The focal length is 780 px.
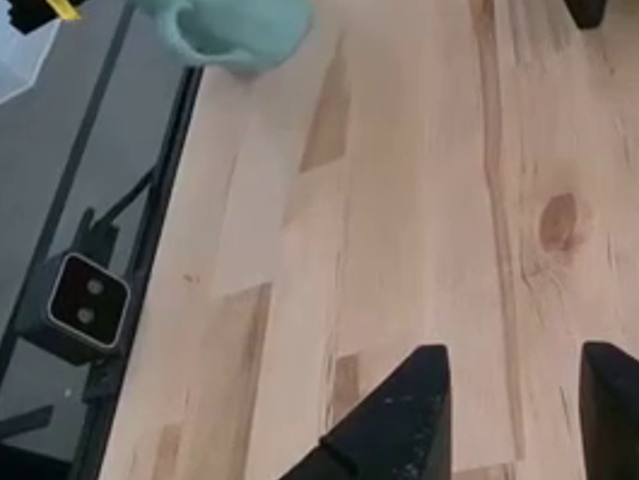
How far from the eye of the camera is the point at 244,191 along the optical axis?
47.4 cm

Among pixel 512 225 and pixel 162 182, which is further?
pixel 162 182

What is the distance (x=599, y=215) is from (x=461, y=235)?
0.215ft

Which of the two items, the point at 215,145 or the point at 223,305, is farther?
the point at 215,145

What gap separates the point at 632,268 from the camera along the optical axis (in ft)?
0.957

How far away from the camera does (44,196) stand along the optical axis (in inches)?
103.50

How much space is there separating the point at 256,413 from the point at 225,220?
0.138 m

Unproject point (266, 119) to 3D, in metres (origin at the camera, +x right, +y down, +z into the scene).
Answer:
(-0.031, -0.076, 0.504)

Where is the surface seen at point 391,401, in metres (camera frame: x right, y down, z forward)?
(0.008, 0.018, 0.085)

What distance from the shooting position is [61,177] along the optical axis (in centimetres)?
263.9

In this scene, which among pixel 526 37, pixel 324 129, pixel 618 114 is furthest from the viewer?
pixel 324 129

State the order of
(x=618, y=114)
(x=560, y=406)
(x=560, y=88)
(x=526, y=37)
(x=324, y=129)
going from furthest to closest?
(x=324, y=129) > (x=526, y=37) > (x=560, y=88) > (x=618, y=114) > (x=560, y=406)

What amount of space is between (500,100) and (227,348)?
0.613 ft

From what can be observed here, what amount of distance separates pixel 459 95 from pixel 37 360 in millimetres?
1929

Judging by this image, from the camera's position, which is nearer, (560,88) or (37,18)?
(560,88)

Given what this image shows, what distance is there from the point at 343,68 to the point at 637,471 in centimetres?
43.1

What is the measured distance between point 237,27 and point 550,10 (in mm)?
213

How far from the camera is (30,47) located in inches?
130.42

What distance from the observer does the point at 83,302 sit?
0.438m

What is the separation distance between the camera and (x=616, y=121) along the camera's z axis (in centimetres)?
33.7

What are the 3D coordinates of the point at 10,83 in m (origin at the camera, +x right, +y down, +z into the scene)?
(-1.184, -0.614, 3.286)

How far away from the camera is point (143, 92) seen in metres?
2.640

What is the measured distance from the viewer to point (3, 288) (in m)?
2.447
